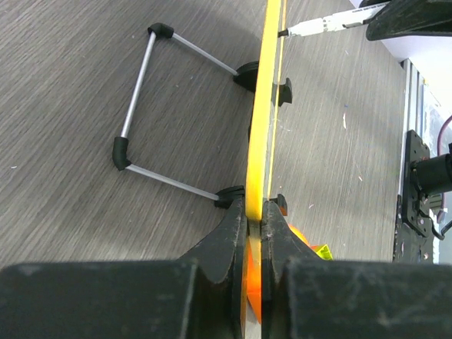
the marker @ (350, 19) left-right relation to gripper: right
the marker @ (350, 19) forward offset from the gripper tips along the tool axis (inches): 4.4
